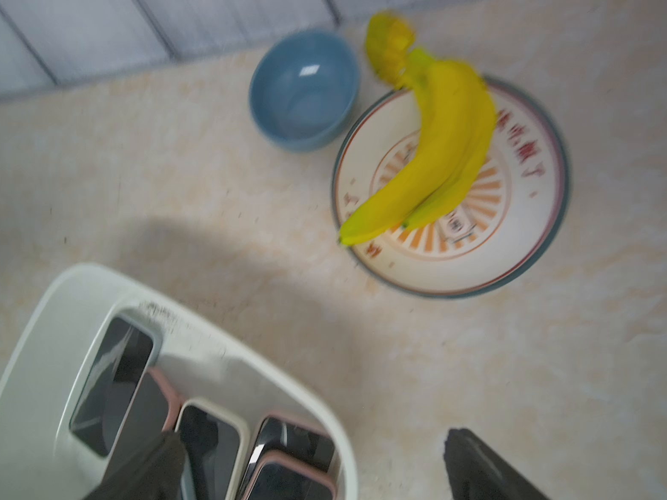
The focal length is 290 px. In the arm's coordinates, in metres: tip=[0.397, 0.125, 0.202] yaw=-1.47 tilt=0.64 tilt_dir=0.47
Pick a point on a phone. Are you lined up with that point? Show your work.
Phone: at (288, 486)
Spot straight below the gripper: (368, 350)
Gap right in the image ≈ -0.067 m
Gap up in the image ≈ -0.107 m
Image right, in the arm's axes = (cos(yaw), sin(yaw)) = (cos(-1.47), sin(-1.47)) = (0.101, -0.995)
Image up, in the arm's axes = (-sin(yaw), cos(yaw)) = (0.995, 0.101)
Move = gap right × image right + gap up × image up = -0.067 × (0.101, -0.995) + (-0.107) × (0.995, 0.101) = (-0.113, 0.056) m
New position = tip + move = (0.397, 0.125) + (-0.113, 0.056) = (0.284, 0.181) m
Length of the move = √((-0.113)² + 0.056²) = 0.126 m
Lined up (within 0.02 m)? 0.126 ≥ 0.02, so no
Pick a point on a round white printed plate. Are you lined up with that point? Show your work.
Round white printed plate: at (467, 254)
Spot straight below the gripper: (368, 350)
Gap right in the image ≈ 0.090 m
Gap up in the image ≈ 0.083 m
Image right, in the arm's axes = (cos(yaw), sin(yaw)) = (cos(-1.47), sin(-1.47)) = (0.101, -0.995)
Image up, in the arm's axes = (-sin(yaw), cos(yaw)) = (0.995, 0.101)
Move = gap right × image right + gap up × image up = 0.090 × (0.101, -0.995) + 0.083 × (0.995, 0.101) = (0.092, -0.081) m
New position = tip + move = (0.397, 0.125) + (0.092, -0.081) = (0.489, 0.044) m
Length of the move = √(0.092² + (-0.081)²) = 0.123 m
Lined up (within 0.02 m)? 0.123 ≥ 0.02, so no
